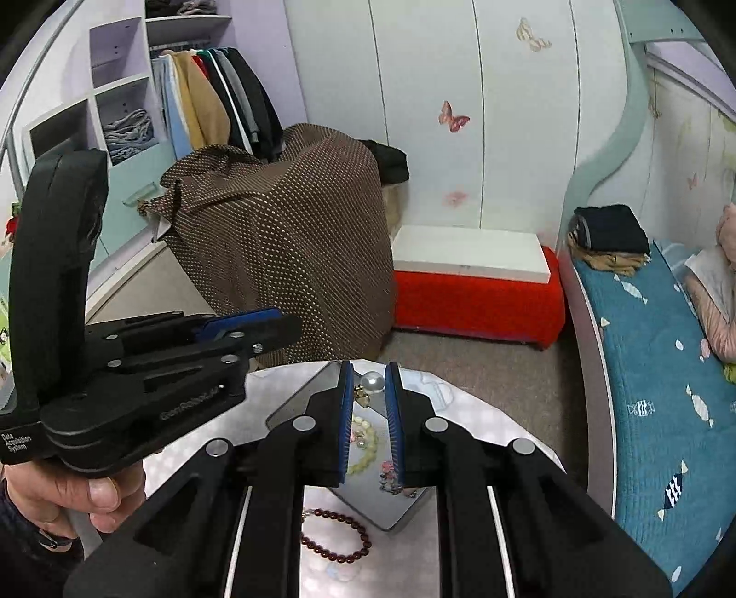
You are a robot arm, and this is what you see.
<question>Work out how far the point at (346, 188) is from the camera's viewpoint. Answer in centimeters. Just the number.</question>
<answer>70.7</answer>
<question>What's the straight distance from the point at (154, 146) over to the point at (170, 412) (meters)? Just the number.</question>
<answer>0.992</answer>
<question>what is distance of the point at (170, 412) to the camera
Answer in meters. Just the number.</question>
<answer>0.065</answer>
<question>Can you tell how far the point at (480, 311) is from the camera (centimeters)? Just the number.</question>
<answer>102.8</answer>
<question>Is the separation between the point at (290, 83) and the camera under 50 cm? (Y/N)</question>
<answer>N</answer>
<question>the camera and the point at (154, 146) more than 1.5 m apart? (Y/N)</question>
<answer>N</answer>
